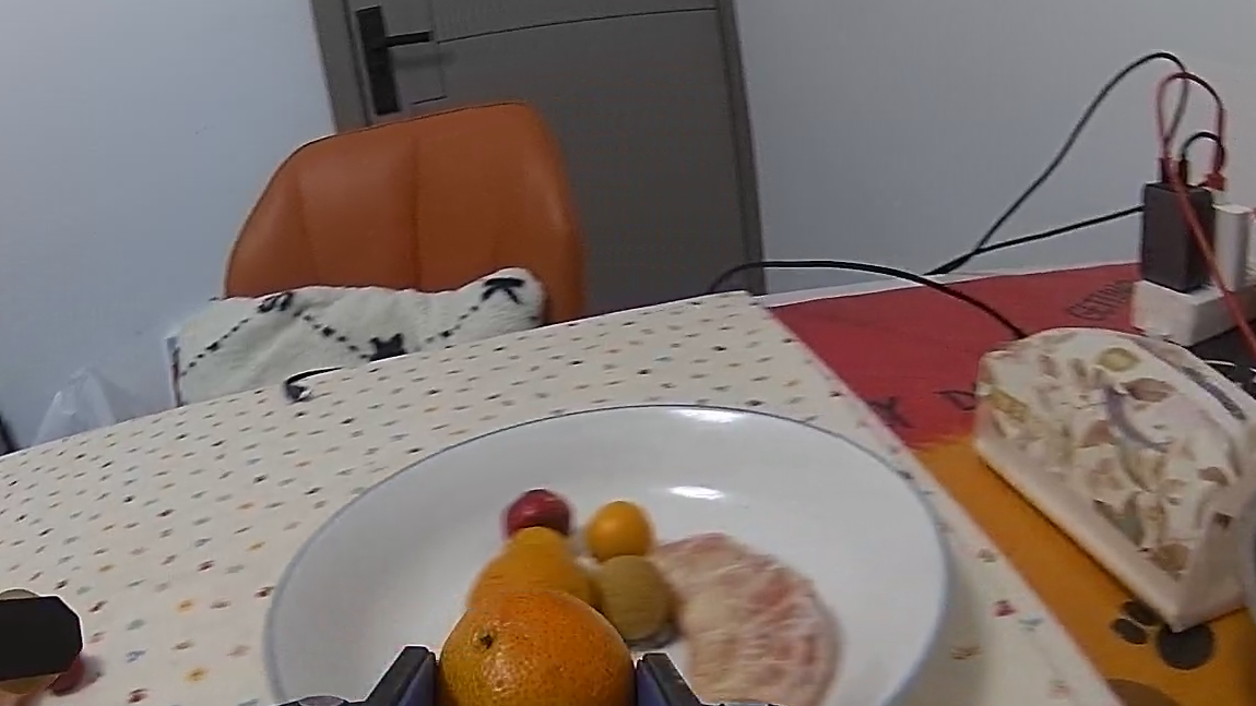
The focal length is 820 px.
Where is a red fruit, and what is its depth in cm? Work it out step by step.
Location: (540, 509)
Opposite edges: (503, 513), (571, 512)
Size in the image = √((571 - 503)² + (513 - 512)²) = 68 px
Actual size ≈ 2.5 cm
Distance = focal length × actual size / size in the image = 820 × 2.5 / 68 = 30.1 cm
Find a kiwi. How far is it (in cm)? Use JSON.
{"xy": [635, 596], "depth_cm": 24.1}
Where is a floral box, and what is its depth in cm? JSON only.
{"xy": [1140, 452], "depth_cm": 21.4}
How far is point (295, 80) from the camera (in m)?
1.508
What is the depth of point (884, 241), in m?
1.223
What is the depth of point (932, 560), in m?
0.207
